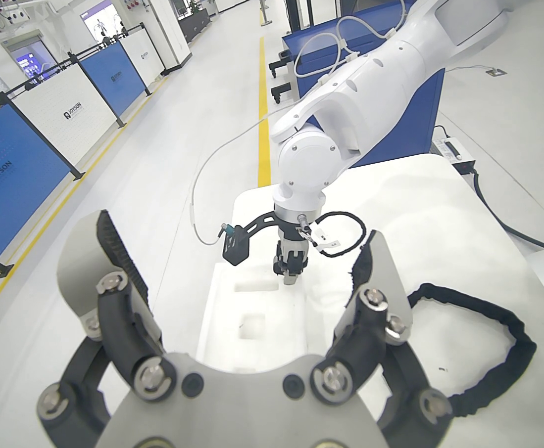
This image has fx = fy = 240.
Where along the depth axis is the point at (281, 333), counting from the camera?
A) 0.43 metres B) 0.10 metres C) 0.21 metres
A
Where along the depth axis is the point at (378, 302), counting from the camera?
A) 0.05 metres B) 0.09 metres
B
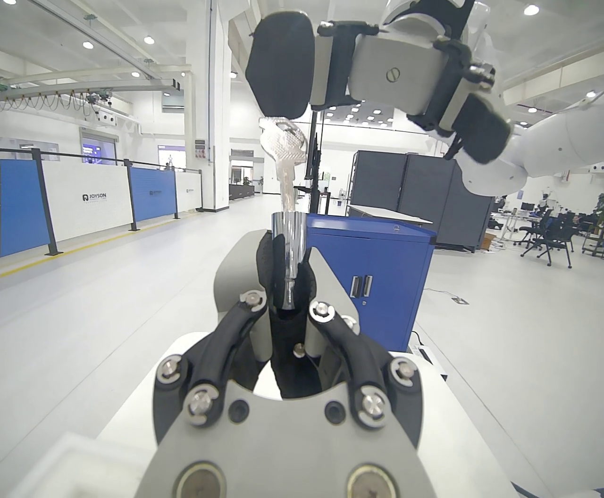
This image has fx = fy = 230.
Where along the depth axis is the point at (455, 431), counting from the camera?
A) 0.35 metres B) 0.66 metres
A
Where along the depth axis is the point at (120, 359), counting from the camera?
A) 1.71 metres B) 1.17 metres C) 0.80 metres D) 0.55 metres
B
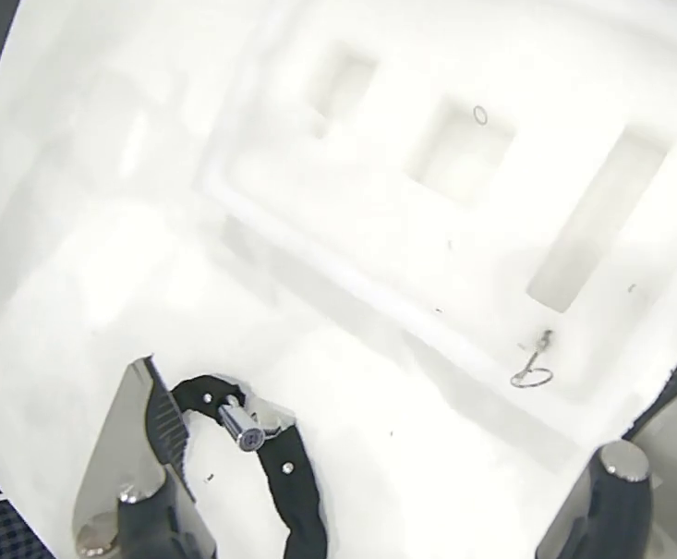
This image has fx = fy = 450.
Where along the depth axis is the point at (160, 187), counting from the camera?
A) 0.40 metres B) 0.65 metres
A
Where along the depth axis is the point at (88, 160), counting from the camera?
A) 0.45 metres B) 0.29 metres C) 0.12 metres D) 0.19 metres
A
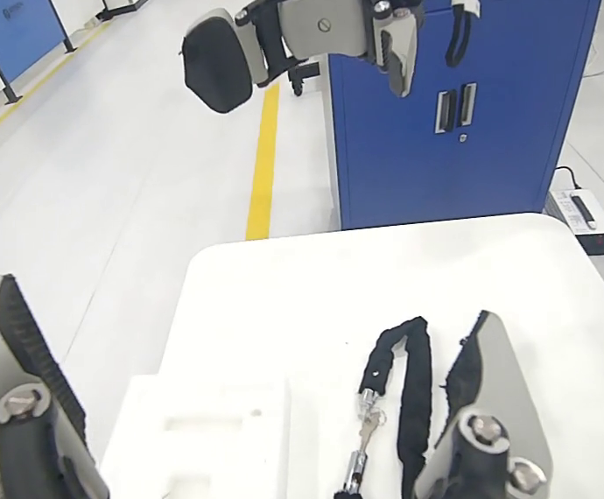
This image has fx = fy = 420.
Where along the depth axis is the point at (564, 108), counting from the camera?
A) 1.17 metres B) 1.84 metres
A
Where along the depth axis is the point at (238, 284), counting from the camera?
A) 1.60 metres B) 0.66 metres C) 1.03 metres
B
